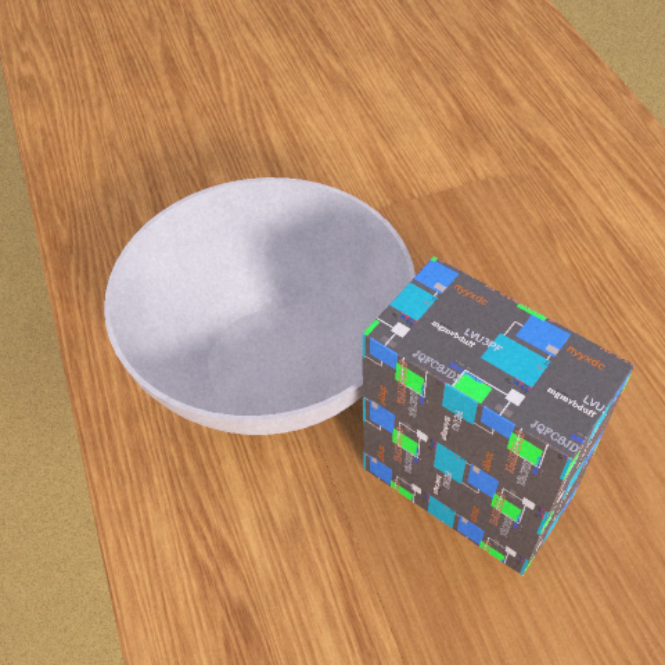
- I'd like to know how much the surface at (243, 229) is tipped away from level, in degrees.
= 63
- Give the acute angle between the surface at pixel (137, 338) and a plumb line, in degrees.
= 26
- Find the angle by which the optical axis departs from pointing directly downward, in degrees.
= 36
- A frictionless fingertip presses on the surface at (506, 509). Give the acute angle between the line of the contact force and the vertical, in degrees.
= 90
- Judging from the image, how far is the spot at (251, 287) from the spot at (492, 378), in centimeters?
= 32
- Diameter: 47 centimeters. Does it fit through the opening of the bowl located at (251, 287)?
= no
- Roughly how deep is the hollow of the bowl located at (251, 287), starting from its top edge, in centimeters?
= 10
